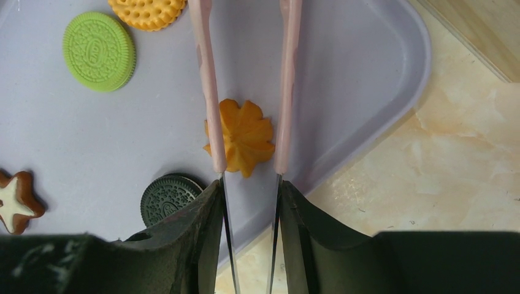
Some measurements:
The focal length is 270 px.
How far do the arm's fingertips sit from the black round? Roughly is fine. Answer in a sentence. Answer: The black round is 51 millimeters away.
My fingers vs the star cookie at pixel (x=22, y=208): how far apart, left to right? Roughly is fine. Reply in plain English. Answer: Roughly 165 millimeters to the left for the star cookie at pixel (x=22, y=208).
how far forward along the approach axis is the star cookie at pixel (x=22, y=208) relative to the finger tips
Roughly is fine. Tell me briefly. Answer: 7 millimeters along the approach axis.
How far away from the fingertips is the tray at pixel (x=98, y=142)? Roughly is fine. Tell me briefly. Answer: Approximately 110 millimeters.
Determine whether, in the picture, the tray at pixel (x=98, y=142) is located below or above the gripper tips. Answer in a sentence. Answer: The tray at pixel (x=98, y=142) appears above the gripper tips in the picture.
